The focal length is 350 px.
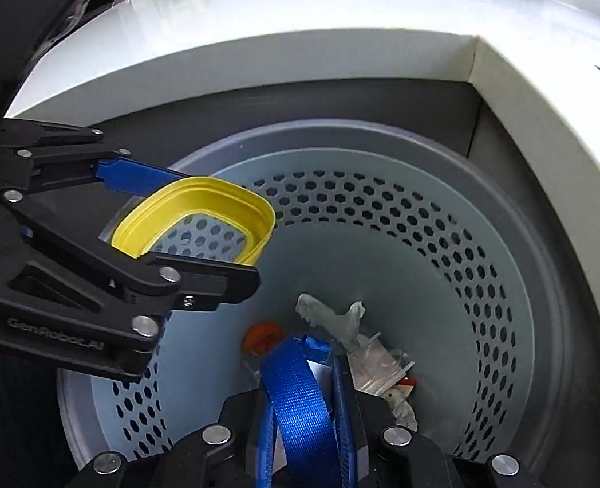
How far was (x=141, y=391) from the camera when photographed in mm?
197

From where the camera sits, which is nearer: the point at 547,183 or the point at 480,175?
the point at 547,183

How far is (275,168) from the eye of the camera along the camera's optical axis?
249 millimetres

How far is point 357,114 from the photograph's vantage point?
233mm

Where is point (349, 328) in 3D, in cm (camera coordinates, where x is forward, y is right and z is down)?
(34.3, 5.0, 8.4)

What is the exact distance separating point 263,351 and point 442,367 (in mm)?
176

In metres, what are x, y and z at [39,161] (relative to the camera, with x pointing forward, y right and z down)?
(0.116, -0.110, -0.039)

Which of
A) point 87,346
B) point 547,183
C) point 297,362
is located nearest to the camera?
point 87,346

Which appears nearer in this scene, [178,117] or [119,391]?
[119,391]

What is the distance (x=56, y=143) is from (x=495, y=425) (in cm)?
25.8

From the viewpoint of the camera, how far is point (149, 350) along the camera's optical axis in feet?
0.273

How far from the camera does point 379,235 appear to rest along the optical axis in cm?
27.6

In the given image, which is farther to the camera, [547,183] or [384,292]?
[384,292]

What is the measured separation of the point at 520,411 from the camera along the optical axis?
0.398 ft

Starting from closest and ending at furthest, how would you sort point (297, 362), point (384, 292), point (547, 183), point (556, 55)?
point (297, 362)
point (547, 183)
point (556, 55)
point (384, 292)

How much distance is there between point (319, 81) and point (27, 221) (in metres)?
0.186

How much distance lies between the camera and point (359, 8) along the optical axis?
206mm

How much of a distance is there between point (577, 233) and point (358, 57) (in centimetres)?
15.7

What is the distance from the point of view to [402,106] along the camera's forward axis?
22.4 centimetres

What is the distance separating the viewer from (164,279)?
0.102m

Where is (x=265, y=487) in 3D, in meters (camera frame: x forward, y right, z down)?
(0.063, -0.008, 0.053)

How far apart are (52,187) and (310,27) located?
164 mm

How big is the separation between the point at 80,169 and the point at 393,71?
18.8 centimetres
